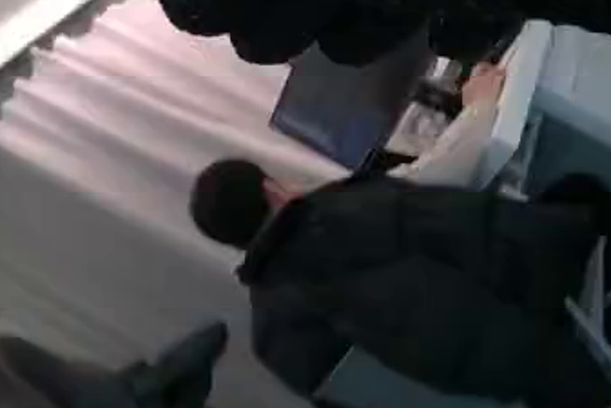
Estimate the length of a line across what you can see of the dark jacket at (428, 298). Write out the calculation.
Actual span ≈ 31.0 cm
Opposite edges: (423, 381), (436, 188)
Span in pixels = √((436 - 423)² + (381 - 188)²) = 193 px
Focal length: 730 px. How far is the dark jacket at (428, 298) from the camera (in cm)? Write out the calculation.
Depth = focal length · actual span / span in pixels = 730 · 31.0 / 193 = 117.3 cm
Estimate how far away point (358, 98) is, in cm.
196.6
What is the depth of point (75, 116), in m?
3.055
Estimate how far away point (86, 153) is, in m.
2.958
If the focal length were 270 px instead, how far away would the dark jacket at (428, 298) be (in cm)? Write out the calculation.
Depth = focal length · actual span / span in pixels = 270 · 31.0 / 193 = 43.4 cm
